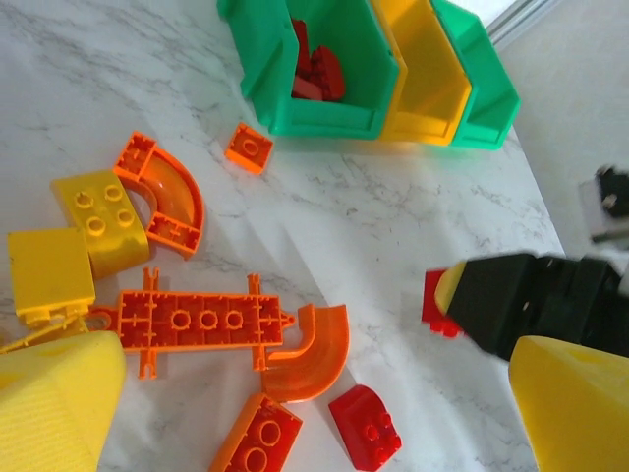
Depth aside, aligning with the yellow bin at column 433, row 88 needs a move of 131 mm to the right and 2 mm up.
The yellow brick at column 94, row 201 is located 180 mm from the end effector's fingertips.
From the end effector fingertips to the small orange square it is 239 mm.
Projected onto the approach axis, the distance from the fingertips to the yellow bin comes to 402 mm.
